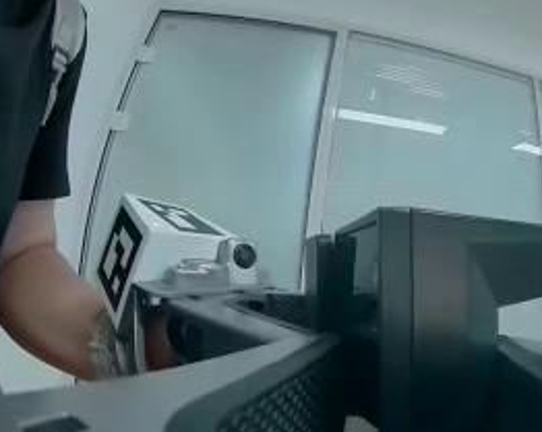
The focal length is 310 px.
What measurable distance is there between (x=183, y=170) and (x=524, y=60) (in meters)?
1.778

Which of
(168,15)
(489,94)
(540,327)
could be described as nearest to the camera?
(540,327)

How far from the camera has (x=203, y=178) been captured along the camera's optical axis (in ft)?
4.272

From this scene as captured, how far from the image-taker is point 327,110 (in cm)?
125.9

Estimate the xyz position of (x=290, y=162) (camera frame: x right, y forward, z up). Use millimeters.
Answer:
(71, 1257, 210)

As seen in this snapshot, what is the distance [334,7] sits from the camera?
132.2cm

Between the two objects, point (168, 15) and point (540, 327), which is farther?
point (168, 15)

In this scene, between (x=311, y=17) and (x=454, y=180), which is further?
(x=311, y=17)

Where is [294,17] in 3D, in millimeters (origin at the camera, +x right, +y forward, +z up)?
(48, 1332, 914)

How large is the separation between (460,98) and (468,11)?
584 mm

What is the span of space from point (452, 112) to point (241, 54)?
3.288ft

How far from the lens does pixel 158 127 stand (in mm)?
1363

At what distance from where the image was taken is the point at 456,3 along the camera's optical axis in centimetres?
124.5

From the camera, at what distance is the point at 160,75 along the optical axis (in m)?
1.399

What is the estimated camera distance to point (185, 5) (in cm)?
141.4

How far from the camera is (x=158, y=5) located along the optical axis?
141.7 centimetres

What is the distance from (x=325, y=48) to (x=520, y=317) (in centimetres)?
152.1
